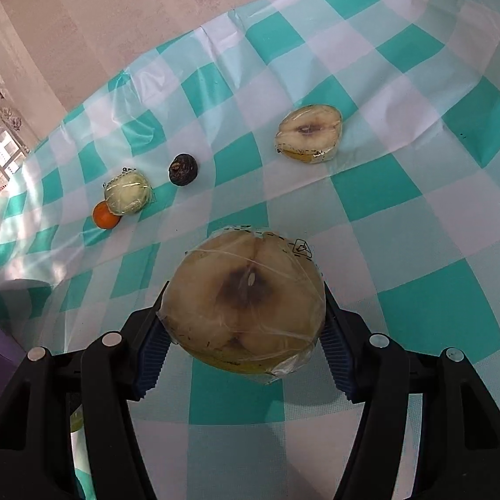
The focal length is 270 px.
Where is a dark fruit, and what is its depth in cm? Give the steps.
Position in the image: (184, 167)
Endpoints: (183, 153), (183, 185)
Span in pixels = 185 - 153 = 32 px
Physical span: about 3.9 cm
Distance = focal length * physical span / span in pixels = 270 * 3.9 / 32 = 32.9 cm
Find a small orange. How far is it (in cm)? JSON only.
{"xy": [103, 219], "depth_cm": 33.3}
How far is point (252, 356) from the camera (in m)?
0.080
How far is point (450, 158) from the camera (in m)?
0.156
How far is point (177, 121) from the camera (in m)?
0.335
